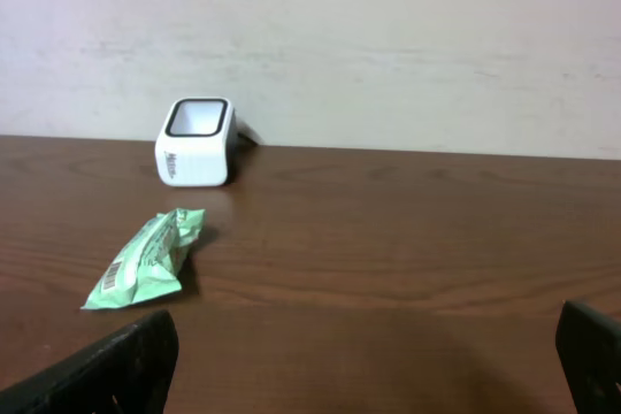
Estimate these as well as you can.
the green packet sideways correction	Left by 17.8 cm
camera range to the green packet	29.8 cm
